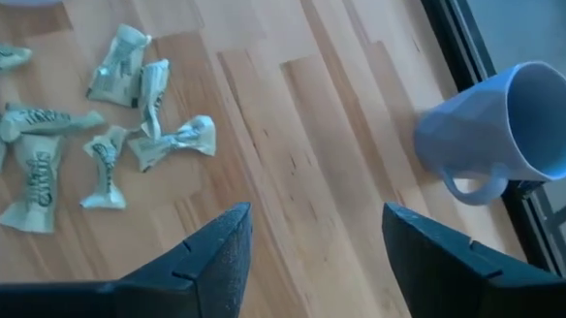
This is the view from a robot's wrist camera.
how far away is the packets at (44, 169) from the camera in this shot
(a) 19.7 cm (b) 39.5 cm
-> (a)
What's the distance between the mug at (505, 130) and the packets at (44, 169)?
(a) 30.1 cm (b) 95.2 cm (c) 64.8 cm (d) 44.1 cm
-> (a)
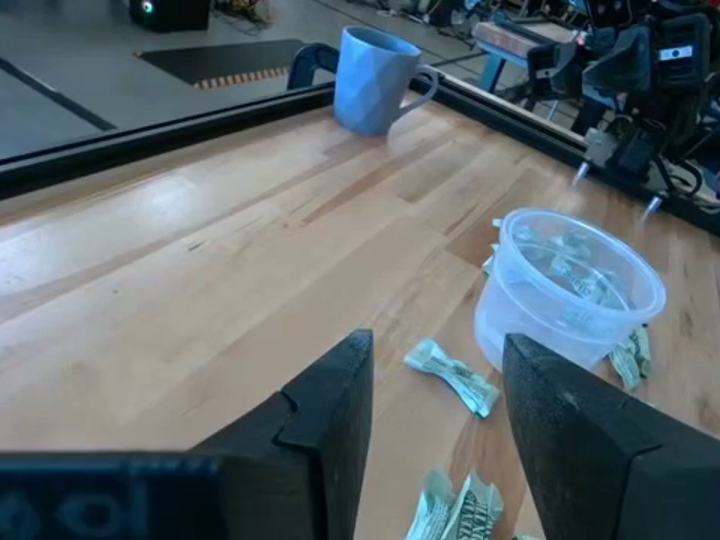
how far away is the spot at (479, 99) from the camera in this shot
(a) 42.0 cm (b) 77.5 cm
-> (b)
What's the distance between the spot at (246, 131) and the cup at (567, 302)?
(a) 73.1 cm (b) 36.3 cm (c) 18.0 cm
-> (b)
